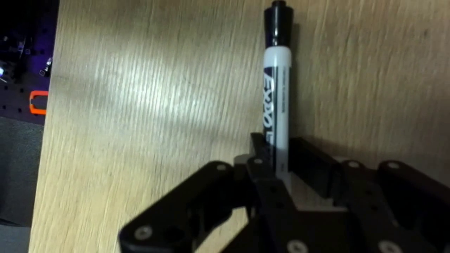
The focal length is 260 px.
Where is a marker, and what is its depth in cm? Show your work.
Location: (278, 14)
Opposite edges: (263, 96), (288, 96)
Span in the image = 288 - 263 = 25 px
True span ~ 1.6 cm
Distance from the camera = focal length * true span / span in the image = 260 * 1.6 / 25 = 16.6 cm
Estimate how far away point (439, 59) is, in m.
0.161
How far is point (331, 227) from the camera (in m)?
0.087
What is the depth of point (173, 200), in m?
0.096
